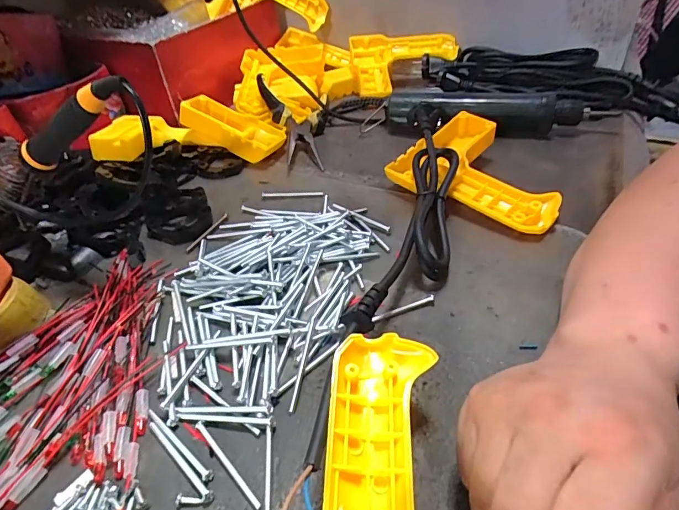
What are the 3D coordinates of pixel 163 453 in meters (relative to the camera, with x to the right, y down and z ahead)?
(-0.098, 0.110, 0.242)

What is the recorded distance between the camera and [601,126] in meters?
0.50

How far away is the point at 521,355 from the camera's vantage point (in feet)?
0.89

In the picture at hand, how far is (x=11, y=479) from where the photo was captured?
23.3 cm

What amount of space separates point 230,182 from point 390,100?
22.0 centimetres

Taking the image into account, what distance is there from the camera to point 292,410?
0.831 ft

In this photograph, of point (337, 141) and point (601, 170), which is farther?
point (337, 141)

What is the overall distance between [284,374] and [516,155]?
1.172ft

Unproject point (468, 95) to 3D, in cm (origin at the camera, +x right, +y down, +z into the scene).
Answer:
(15.1, -18.6, 50.7)

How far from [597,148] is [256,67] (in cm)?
45.8

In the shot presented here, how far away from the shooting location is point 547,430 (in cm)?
15.4

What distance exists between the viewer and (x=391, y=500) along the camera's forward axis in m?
0.19

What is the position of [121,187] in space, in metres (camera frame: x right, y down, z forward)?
(-0.212, -0.066, 0.423)

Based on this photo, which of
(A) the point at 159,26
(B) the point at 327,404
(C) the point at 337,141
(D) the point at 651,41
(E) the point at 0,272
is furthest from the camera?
(D) the point at 651,41

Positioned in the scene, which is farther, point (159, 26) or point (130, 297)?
point (159, 26)

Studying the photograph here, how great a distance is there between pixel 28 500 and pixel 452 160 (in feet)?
1.28

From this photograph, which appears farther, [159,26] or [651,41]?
[651,41]

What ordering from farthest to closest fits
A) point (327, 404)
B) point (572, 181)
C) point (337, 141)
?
point (337, 141) → point (572, 181) → point (327, 404)

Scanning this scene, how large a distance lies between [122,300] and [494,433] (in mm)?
269

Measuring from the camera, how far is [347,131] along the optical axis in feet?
1.79

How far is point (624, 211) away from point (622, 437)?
20.7cm

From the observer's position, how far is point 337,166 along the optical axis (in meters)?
0.48

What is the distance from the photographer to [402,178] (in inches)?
16.24
